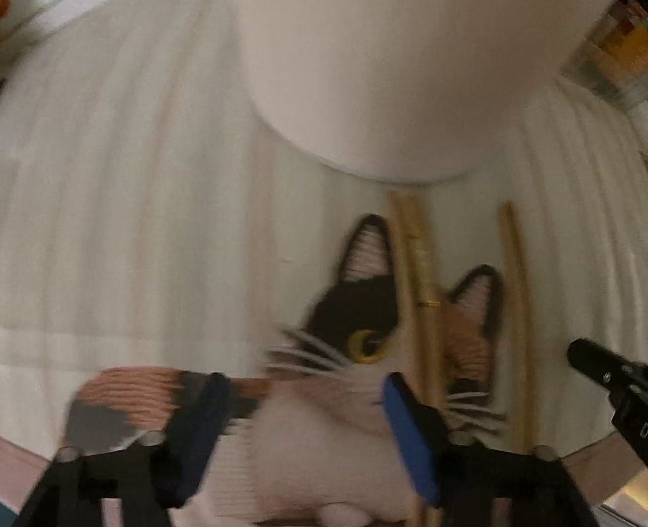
The mat at x=111, y=238 and the white holder at x=393, y=66: which of them is farther from the lens? Answer in a sentence.
Of the pair the mat at x=111, y=238 and the white holder at x=393, y=66, the one farther out is the mat.

Work out how far the spot at x=451, y=147 is from the camera's viewpoint. (Unit: m) Answer in a sentence.
In this image, the depth of the spot at x=451, y=147 is roughly 0.140 meters.

does the camera sit more than 0.3 meters from the spot at x=432, y=273
(Y/N)
N.

Please determine how far apart the spot at x=432, y=273 and the white holder at x=393, y=66 are. (Unit: m) Answer in a sentence.
As the crow flies, the spot at x=432, y=273 to the white holder at x=393, y=66 is 0.102 meters.

If you stretched a string from the spot at x=319, y=277 straight to the mat at x=111, y=238, how long would it be? (Unit: m) Answer in a sentence.
distance from the spot at x=319, y=277 to the mat at x=111, y=238 is roughly 0.120 meters

For this image, determine the depth of the spot at x=461, y=72. (Unit: m) Answer in a sentence.
Measured from the camera, the spot at x=461, y=72 is 0.086 meters away.

